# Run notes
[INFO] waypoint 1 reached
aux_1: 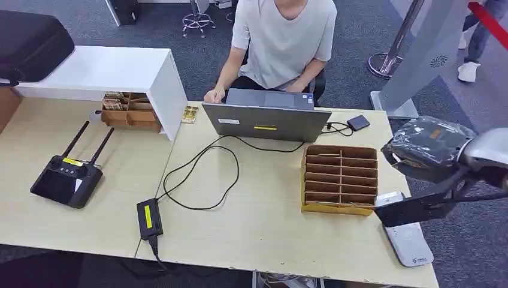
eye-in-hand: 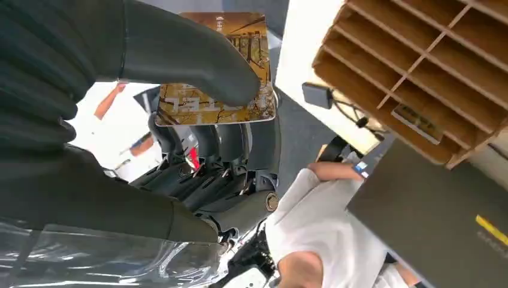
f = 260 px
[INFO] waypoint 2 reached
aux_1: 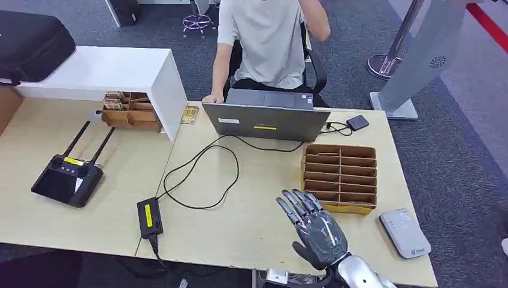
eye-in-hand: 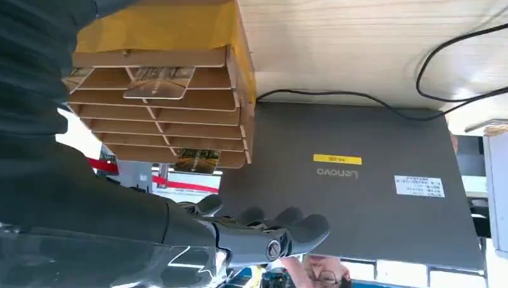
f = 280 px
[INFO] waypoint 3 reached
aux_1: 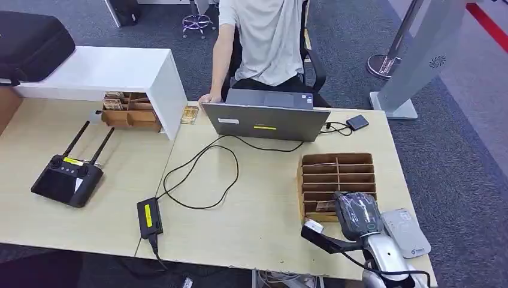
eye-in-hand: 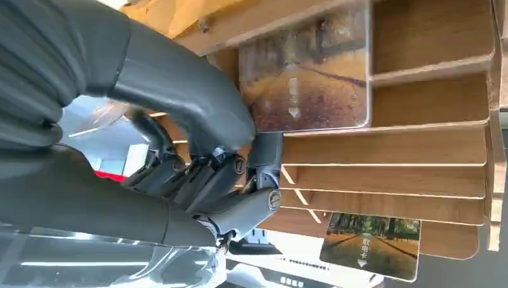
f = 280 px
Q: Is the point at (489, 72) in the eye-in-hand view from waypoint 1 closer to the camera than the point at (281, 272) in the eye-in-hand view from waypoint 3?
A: yes
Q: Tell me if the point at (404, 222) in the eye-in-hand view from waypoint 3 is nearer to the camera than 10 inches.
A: yes
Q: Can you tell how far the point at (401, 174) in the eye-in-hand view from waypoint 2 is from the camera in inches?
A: 15.3 inches
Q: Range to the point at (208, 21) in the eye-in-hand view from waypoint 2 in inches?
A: 9.2 inches
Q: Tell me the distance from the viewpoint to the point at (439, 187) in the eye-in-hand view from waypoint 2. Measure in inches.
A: 14.7 inches
